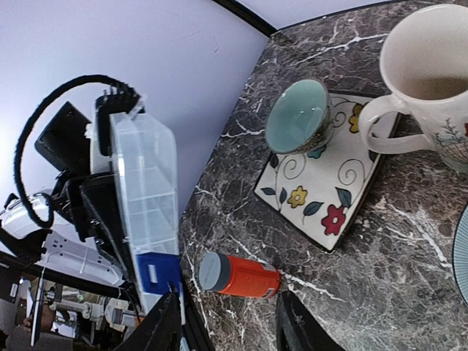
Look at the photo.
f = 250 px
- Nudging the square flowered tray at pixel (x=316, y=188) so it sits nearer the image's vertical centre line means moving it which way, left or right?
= left
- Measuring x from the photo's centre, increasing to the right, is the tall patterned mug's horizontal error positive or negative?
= positive
